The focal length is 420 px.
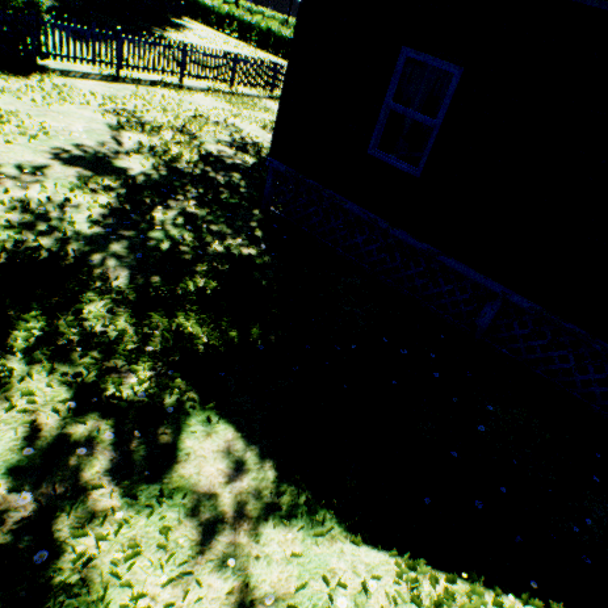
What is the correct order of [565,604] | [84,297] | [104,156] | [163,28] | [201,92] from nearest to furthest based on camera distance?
[565,604], [84,297], [104,156], [201,92], [163,28]

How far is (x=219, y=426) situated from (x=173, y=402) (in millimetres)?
540

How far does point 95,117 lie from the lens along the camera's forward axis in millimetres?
10809

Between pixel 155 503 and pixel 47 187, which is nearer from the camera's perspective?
pixel 155 503

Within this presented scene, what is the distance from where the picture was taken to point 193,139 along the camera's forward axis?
11.5 m

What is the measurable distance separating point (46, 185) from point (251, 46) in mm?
35305

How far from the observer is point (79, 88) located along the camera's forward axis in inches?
490

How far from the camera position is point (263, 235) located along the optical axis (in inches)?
313

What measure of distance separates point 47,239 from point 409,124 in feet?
31.3

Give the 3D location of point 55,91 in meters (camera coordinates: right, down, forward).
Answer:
(-6.38, -5.51, 11.65)

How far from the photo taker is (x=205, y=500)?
11.8 ft

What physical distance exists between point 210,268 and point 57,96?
8.16m

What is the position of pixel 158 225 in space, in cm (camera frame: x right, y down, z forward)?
(-238, -130, 724)

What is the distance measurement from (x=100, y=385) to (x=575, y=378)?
251 inches

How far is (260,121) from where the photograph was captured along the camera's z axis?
15.0m

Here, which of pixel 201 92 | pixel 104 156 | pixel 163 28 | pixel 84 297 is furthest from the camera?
pixel 163 28

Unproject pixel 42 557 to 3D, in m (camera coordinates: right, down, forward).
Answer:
(-1.74, 1.71, 2.96)

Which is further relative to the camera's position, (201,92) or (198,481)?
(201,92)

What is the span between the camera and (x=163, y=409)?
4218 mm

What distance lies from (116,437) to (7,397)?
1.02 m

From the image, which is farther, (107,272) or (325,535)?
(107,272)

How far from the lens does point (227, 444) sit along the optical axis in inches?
161

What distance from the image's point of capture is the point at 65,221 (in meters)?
6.61
